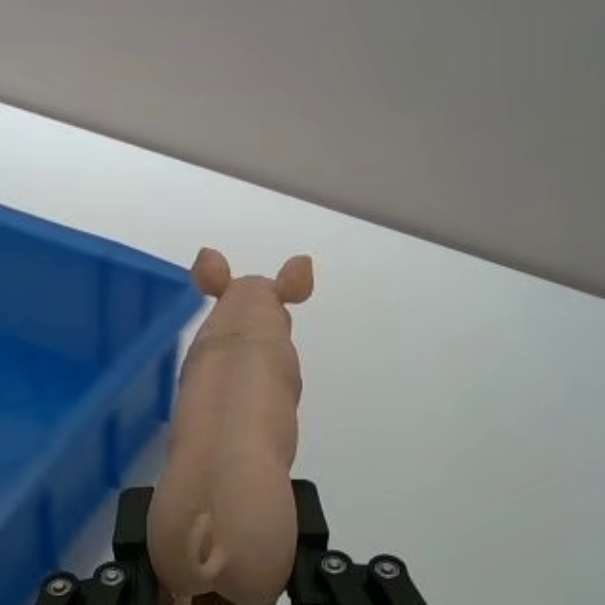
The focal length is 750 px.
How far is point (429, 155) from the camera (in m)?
0.495
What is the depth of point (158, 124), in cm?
58.6
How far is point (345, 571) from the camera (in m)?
0.148
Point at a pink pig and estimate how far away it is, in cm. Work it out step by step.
Position in the image: (231, 413)
Edges: (170, 433), (295, 445)
Size in the image = √((295 − 170)² + (445 − 433)²) = 126 px
True size ≈ 2.7 cm
Distance from the camera = focal length × true size / size in the image = 750 × 2.7 / 126 = 16.1 cm
